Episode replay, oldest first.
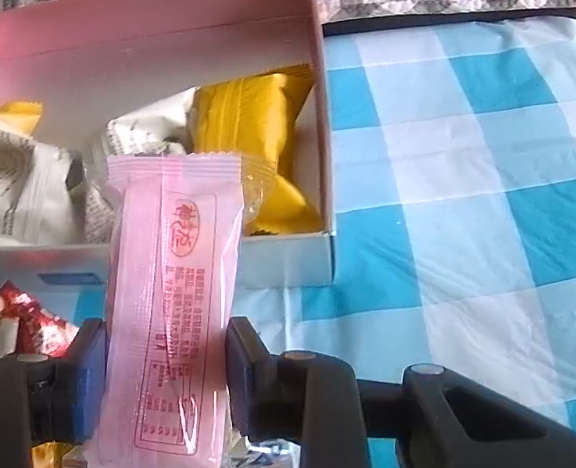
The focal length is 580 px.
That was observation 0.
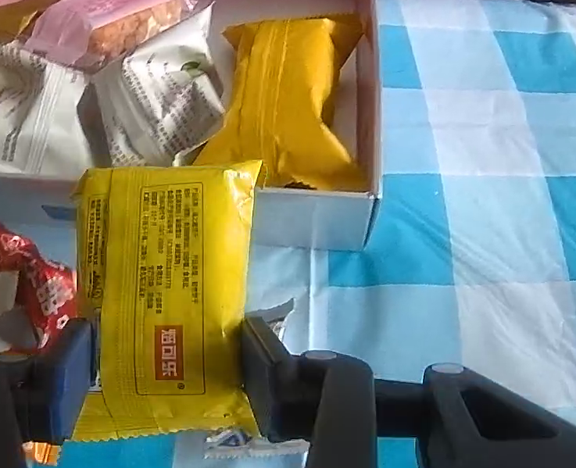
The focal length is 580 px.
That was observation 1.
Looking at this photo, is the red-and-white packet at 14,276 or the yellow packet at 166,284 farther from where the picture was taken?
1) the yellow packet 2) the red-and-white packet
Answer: 2
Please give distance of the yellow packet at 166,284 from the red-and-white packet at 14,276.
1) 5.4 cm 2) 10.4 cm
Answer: 2
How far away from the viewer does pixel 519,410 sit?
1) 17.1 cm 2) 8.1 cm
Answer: 2
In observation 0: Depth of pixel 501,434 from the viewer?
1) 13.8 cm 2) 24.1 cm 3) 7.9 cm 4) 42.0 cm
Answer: 3
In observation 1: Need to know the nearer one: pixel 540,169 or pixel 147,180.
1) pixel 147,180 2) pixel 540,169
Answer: 1
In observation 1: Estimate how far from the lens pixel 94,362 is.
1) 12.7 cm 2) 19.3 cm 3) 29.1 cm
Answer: 1
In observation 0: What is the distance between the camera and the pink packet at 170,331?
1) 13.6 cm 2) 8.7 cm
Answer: 1
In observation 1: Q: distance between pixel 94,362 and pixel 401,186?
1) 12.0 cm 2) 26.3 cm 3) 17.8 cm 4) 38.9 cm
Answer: 3
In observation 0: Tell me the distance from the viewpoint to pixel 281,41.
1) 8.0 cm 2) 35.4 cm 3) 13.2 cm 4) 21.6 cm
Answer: 2
